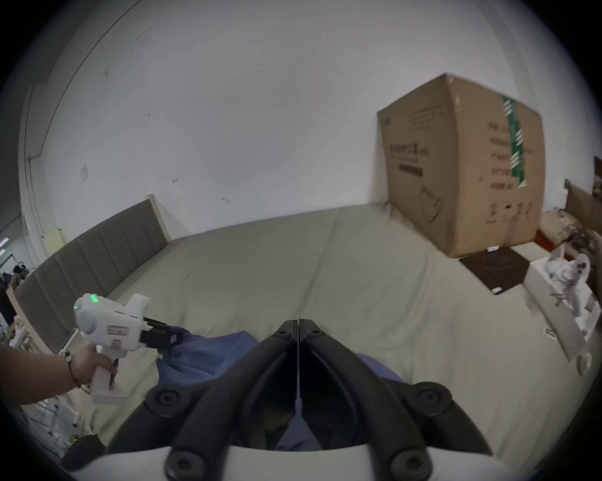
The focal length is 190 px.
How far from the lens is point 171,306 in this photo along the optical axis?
0.460 metres

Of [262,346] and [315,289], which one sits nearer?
[262,346]

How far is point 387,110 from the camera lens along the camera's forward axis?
654mm

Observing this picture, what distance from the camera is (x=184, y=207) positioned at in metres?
1.084

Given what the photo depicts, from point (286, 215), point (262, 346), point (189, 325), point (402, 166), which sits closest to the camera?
point (262, 346)

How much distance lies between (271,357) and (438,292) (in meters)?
0.416

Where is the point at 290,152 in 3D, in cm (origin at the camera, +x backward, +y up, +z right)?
(-90.7, 46.1, -5.2)

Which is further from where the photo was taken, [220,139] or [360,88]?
[220,139]

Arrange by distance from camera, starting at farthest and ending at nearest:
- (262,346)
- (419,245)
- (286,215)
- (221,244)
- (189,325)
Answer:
(286,215), (221,244), (419,245), (189,325), (262,346)

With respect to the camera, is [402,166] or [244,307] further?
[402,166]

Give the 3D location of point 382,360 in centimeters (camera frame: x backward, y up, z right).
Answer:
(-24.0, -19.2, 13.1)

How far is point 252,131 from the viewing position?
866 mm

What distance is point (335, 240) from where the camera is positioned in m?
0.651

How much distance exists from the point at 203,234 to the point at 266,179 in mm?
526

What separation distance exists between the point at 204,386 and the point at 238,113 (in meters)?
1.113

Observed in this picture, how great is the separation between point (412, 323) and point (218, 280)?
0.550 metres

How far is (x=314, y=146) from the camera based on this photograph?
34.89 inches

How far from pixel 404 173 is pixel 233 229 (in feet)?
2.981

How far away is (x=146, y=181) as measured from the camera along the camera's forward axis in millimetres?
1006

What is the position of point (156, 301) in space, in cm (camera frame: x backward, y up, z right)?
(-49.1, -20.8, -49.8)

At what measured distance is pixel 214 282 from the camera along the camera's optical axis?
0.545m

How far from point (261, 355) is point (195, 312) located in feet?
1.523

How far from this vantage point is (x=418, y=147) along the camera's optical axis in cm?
49.9
